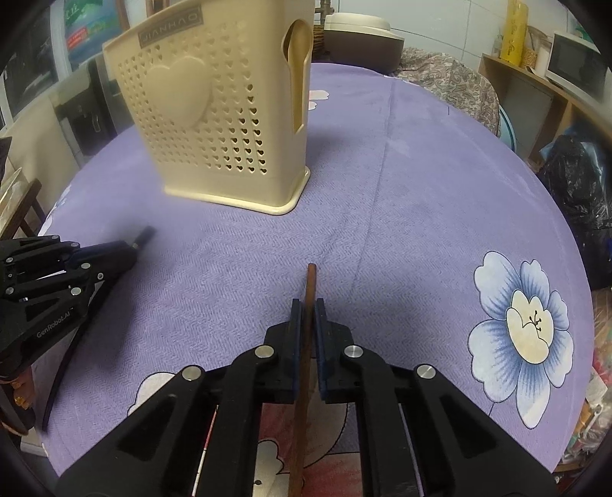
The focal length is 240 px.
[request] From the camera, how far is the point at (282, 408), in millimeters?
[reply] It's roughly 97 millimeters from the lens.
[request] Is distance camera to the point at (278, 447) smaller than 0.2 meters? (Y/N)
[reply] Y.
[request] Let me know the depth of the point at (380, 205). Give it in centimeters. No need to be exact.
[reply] The depth is 18 centimeters.
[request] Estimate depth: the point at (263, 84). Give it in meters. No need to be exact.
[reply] The point at (263, 84) sits about 0.09 meters away.
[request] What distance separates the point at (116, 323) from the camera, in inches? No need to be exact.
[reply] That's 5 inches.
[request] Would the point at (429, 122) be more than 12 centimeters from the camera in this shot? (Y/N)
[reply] Y.
